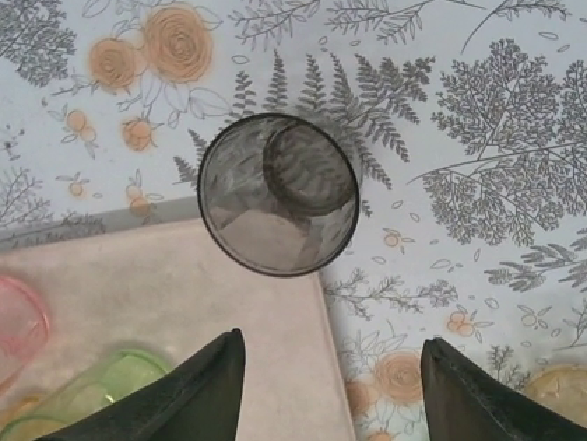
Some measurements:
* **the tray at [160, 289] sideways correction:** left 11.4 cm
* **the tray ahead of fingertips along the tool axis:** 14.1 cm
